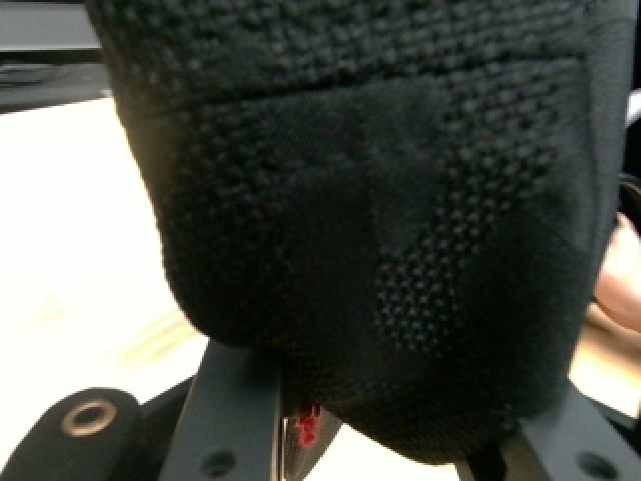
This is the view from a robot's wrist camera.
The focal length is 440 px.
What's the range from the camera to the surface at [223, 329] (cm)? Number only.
6.1
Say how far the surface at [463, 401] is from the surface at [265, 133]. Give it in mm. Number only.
47
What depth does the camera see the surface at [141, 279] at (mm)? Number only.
442
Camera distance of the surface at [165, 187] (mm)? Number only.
49
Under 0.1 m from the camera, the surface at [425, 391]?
yes
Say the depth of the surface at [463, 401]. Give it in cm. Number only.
6.3
